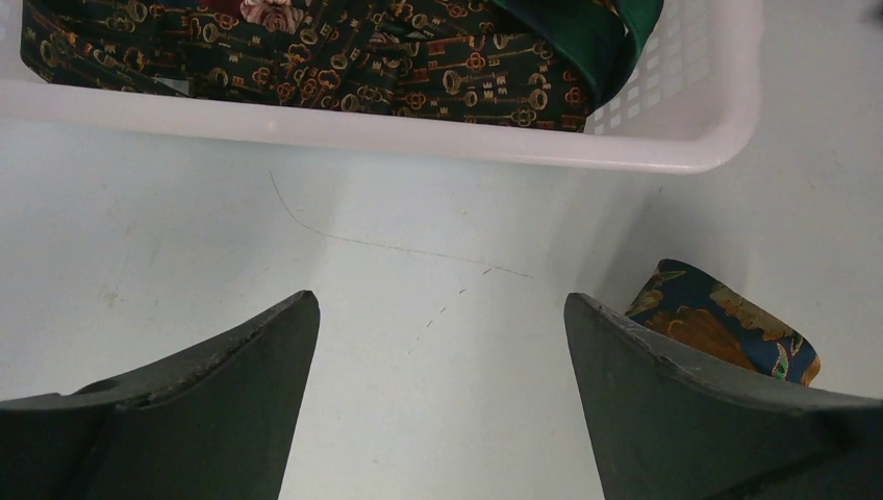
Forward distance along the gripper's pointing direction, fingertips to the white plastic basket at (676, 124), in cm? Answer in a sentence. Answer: The along-axis distance from the fingertips to the white plastic basket at (676, 124) works out to 9.5 cm.
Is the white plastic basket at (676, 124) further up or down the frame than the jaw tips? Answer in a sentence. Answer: The white plastic basket at (676, 124) is further up in the frame.
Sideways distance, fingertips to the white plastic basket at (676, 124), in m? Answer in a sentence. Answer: Measured sideways from the fingers, the position of the white plastic basket at (676, 124) is 0.111 m right.
